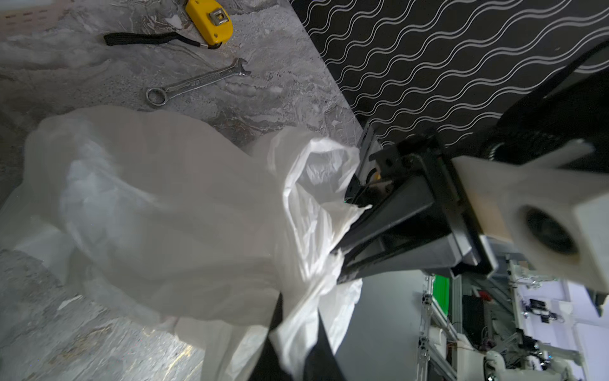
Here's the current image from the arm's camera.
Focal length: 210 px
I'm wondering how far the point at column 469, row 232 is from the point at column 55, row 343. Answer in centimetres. 33.8
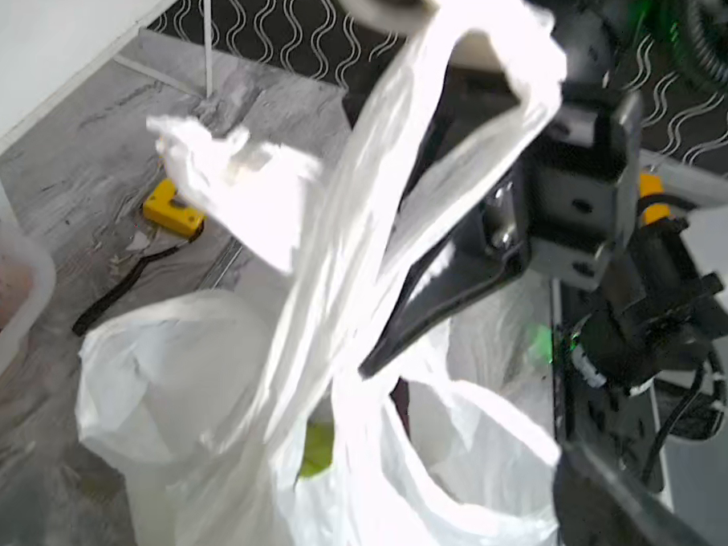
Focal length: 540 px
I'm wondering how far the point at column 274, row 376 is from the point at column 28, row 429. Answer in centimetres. 36.5
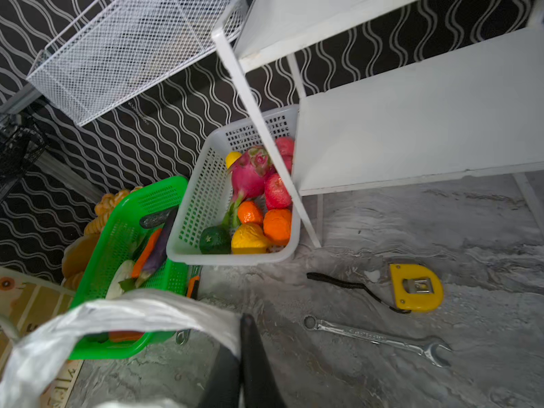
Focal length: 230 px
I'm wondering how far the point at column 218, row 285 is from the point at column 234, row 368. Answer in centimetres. 42.5
